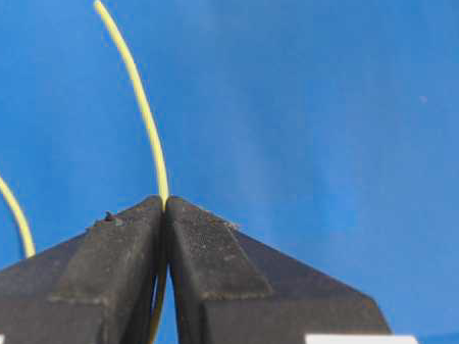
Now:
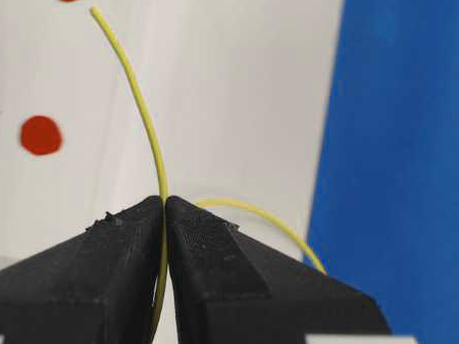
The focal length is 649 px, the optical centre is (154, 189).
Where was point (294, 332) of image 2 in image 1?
on the gripper
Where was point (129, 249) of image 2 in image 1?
on the gripper
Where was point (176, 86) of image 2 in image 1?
out of view
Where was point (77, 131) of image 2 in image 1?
out of view
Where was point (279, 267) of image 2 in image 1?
on the gripper
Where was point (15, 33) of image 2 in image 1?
out of view
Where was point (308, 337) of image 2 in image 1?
on the gripper
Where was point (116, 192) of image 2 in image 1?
out of view
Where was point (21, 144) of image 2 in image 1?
out of view
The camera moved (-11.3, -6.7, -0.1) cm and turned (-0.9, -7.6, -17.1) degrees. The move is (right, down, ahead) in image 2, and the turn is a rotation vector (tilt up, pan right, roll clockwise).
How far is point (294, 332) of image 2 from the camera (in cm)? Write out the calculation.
Match in image 1: it moves with the camera, so can't triangulate
Estimated depth ≈ 7.1 cm
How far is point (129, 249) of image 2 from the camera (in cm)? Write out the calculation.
Match in image 1: it moves with the camera, so can't triangulate
Estimated depth ≈ 10.4 cm
